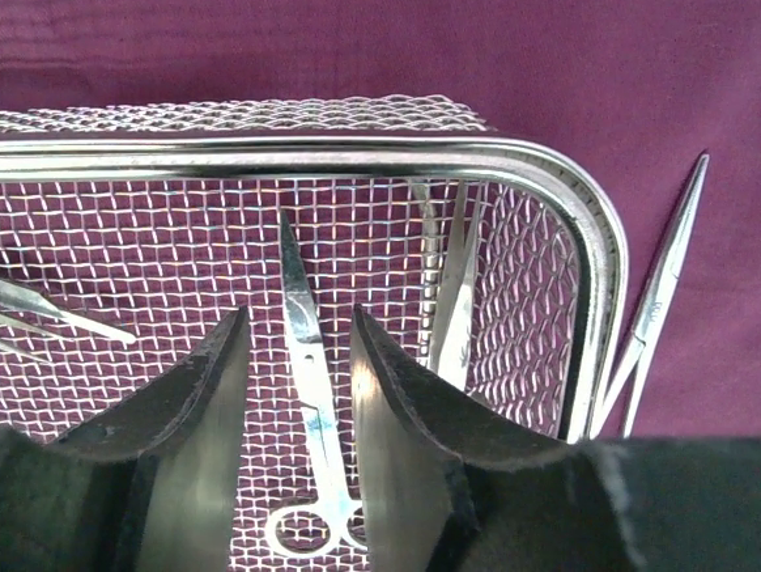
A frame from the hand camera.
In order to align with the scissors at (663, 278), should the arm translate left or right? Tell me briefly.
To line up with the scissors at (663, 278), the gripper must shift right.
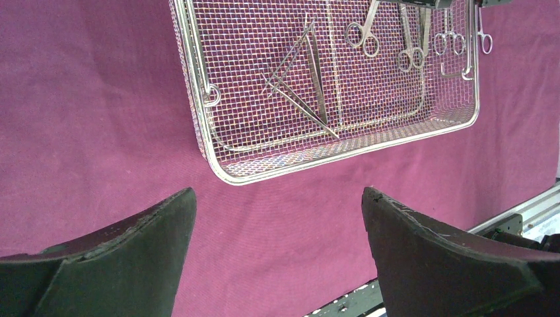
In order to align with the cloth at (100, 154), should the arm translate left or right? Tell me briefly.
To line up with the cloth at (100, 154), the gripper must shift left.
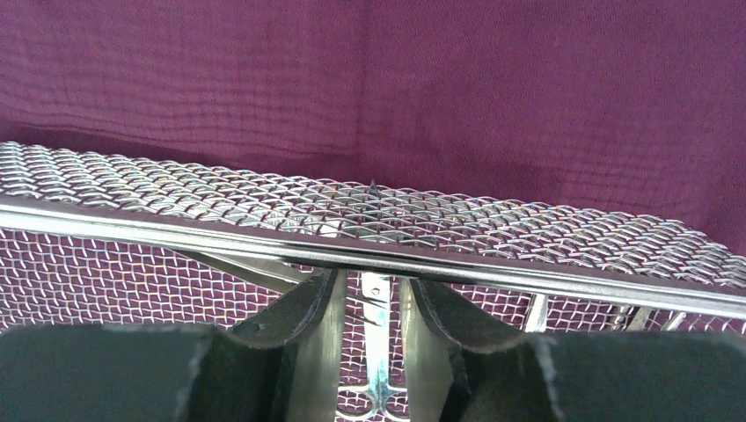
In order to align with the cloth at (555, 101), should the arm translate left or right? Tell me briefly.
To line up with the cloth at (555, 101), the gripper must shift right.
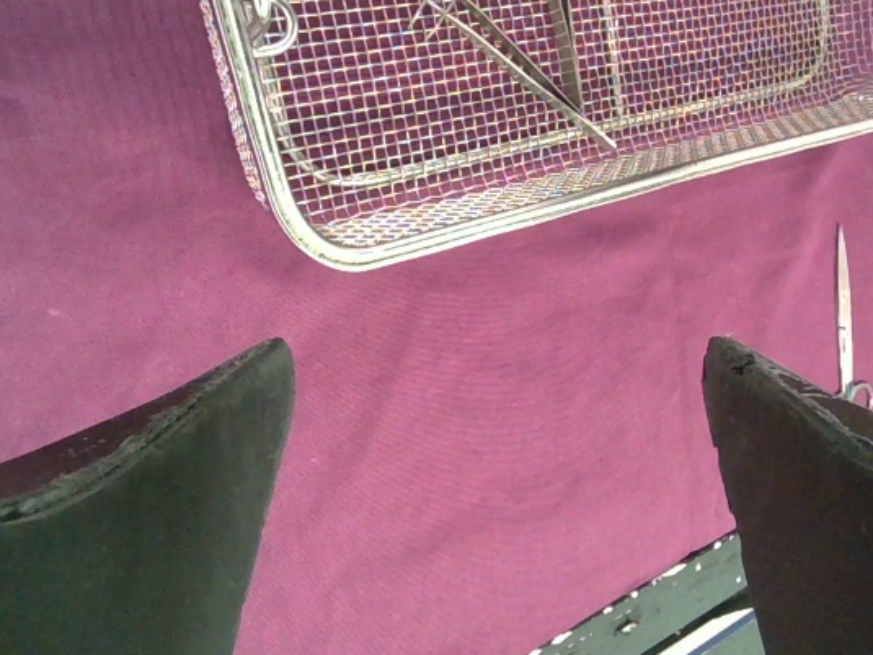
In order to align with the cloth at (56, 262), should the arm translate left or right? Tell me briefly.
To line up with the cloth at (56, 262), the gripper must shift left.
